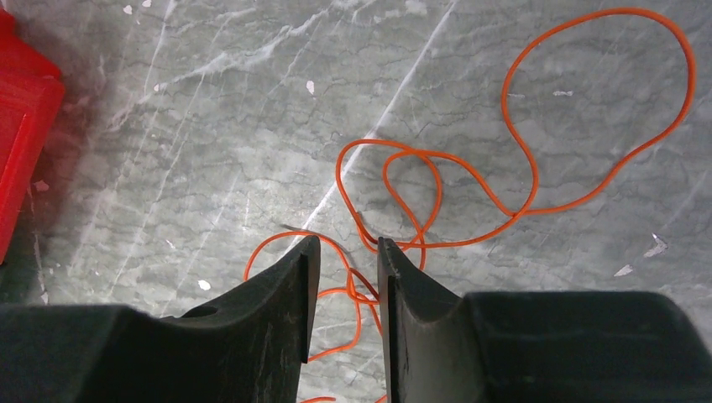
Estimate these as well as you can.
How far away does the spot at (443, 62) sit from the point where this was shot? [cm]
14.8 cm
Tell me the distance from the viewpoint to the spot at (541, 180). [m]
0.155 m
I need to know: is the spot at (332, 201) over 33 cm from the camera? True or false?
False
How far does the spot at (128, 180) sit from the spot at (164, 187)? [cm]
2.3 cm
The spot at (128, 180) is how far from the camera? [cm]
19.9 cm
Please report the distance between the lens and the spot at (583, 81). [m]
0.140 m
